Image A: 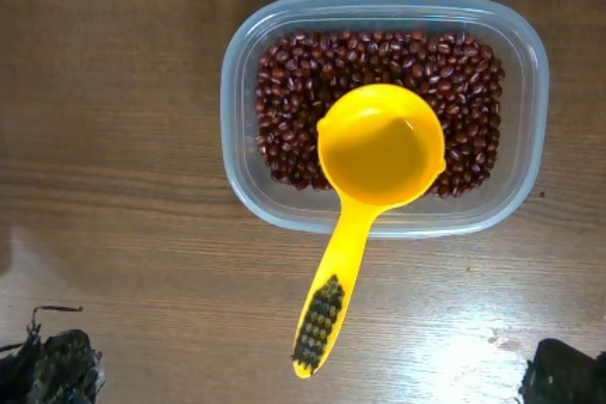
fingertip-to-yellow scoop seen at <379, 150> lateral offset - 3.2cm to the right.
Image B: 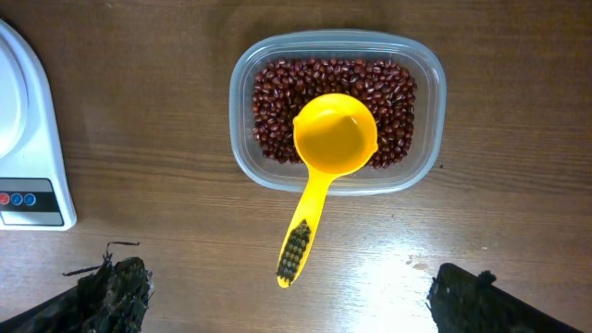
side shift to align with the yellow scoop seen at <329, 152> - 2.7cm to the right.
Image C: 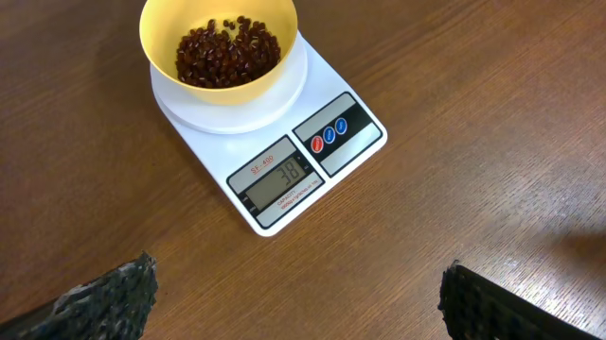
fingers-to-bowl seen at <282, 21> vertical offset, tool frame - 7.1cm up.
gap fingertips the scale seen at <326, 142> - 19.6cm.
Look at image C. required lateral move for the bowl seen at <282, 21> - Left.
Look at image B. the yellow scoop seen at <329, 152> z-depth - 23.6cm.
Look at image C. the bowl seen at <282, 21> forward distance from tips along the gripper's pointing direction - 21.5cm.
